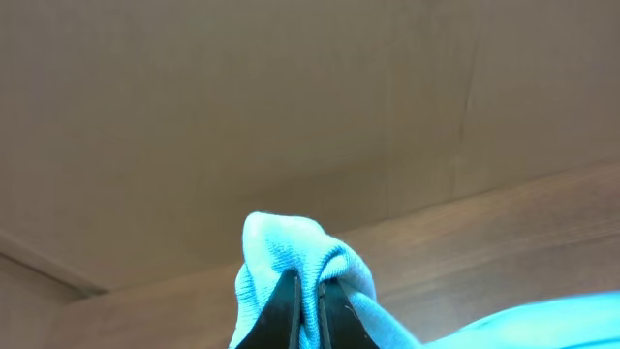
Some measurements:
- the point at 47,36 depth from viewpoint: 34.2 centimetres
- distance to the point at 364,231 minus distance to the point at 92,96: 30.9 centimetres
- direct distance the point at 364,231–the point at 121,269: 53.3 centimetres
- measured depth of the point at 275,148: 51.5 centimetres
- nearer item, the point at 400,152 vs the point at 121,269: the point at 400,152
